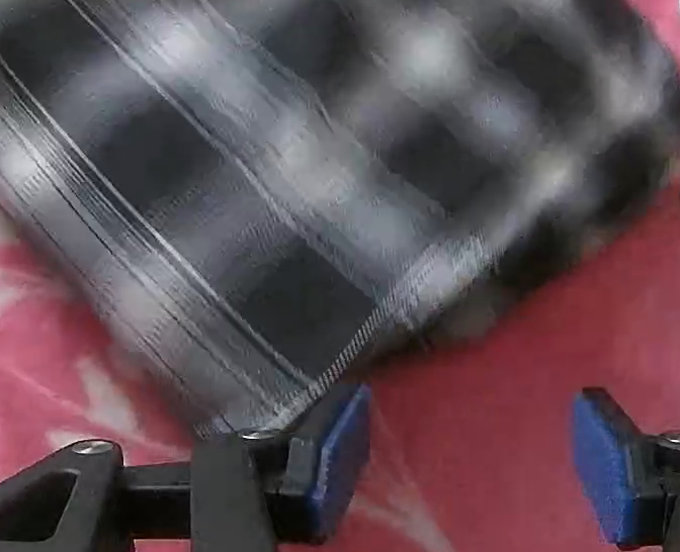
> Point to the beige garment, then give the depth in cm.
no beige garment visible
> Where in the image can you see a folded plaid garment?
x=257, y=64
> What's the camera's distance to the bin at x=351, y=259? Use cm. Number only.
no bin in view
